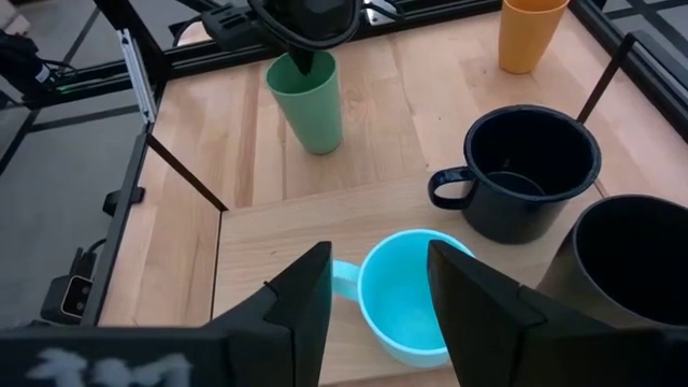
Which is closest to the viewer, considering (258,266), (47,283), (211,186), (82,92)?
(258,266)

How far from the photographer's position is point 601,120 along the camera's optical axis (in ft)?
1.452

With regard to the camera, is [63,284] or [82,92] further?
[82,92]

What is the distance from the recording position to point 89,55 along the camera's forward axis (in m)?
2.537

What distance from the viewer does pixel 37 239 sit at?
5.320ft

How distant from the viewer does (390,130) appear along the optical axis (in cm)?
49.4

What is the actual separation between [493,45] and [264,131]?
39.0 centimetres

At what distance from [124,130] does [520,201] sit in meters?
2.226

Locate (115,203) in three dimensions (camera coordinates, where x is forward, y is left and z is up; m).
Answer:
(0.497, 0.331, -0.012)

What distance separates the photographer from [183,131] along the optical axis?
1.864 feet

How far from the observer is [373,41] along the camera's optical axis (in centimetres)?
61.4

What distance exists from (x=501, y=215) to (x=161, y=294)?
38.5 centimetres

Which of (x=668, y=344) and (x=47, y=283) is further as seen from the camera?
(x=47, y=283)

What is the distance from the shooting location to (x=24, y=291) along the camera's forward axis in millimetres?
1467

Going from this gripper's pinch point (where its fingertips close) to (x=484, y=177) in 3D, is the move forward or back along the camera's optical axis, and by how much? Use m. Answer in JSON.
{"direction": "forward", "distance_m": 0.166}

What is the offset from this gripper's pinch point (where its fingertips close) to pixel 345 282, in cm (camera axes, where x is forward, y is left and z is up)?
(15.1, 1.0, -4.6)

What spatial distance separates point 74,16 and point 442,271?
156.31 inches

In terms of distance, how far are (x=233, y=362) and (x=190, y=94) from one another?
672 millimetres

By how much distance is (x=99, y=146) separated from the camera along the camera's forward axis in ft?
6.301

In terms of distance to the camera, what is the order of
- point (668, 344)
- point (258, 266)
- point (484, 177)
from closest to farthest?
point (668, 344) → point (484, 177) → point (258, 266)

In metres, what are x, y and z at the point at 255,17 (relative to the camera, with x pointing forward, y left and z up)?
(0.325, 0.085, 0.167)

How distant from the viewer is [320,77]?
432mm

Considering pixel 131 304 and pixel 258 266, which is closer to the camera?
pixel 258 266

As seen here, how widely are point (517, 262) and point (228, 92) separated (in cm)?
52.1

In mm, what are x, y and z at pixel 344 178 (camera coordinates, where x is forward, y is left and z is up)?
(461, 1, 22)

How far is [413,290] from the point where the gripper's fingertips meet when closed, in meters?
0.211

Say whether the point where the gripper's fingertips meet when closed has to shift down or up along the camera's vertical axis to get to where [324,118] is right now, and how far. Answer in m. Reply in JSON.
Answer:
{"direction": "up", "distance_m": 0.112}
